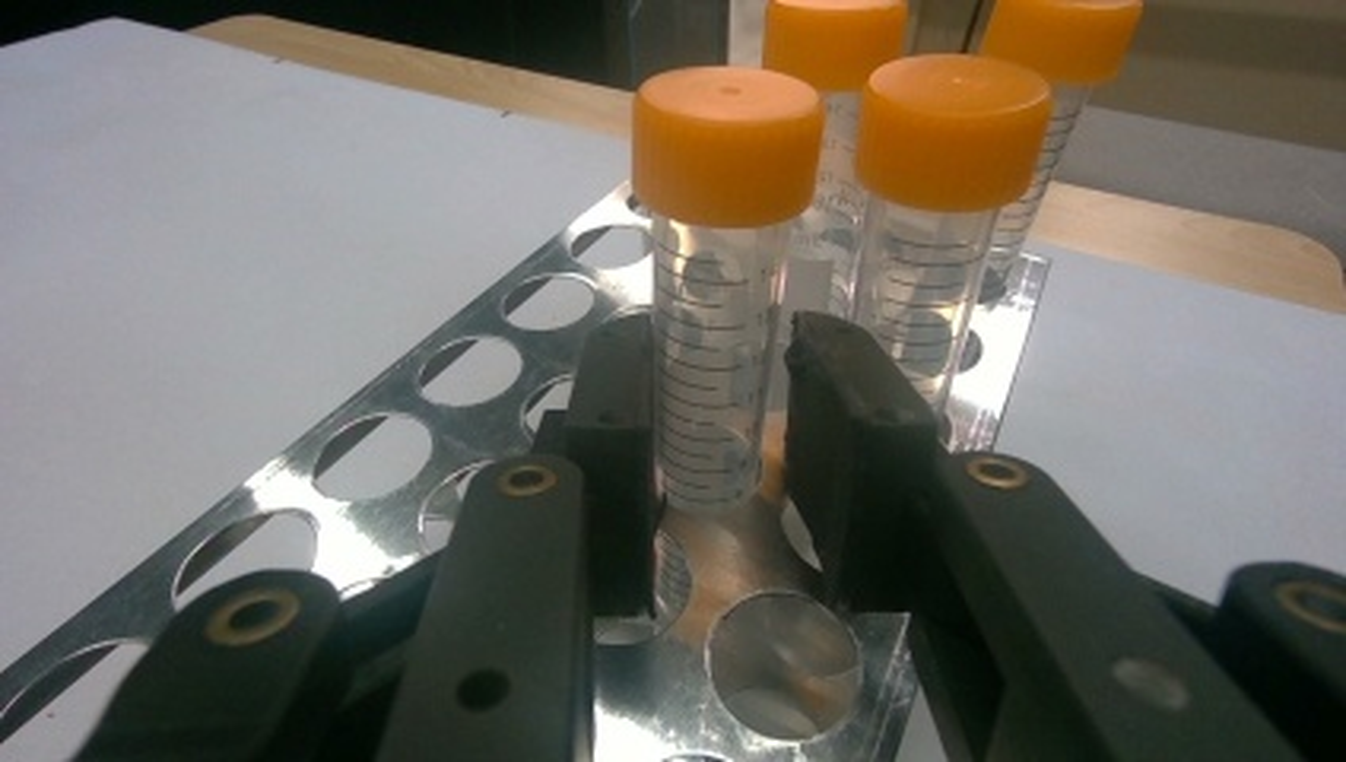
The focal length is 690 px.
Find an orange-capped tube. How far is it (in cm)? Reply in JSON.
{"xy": [725, 122], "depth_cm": 6.2}
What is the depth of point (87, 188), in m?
0.338
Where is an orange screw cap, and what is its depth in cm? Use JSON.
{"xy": [830, 39], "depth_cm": 9.9}
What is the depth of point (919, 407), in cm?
7.5
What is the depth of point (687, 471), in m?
0.091
